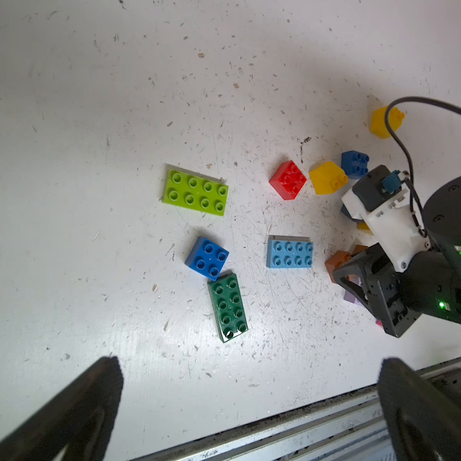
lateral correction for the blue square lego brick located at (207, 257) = left
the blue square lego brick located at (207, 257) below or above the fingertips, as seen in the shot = above
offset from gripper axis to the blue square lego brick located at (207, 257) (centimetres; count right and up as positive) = [-4.2, -6.4]
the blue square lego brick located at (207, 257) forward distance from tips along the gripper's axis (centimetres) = 16.2
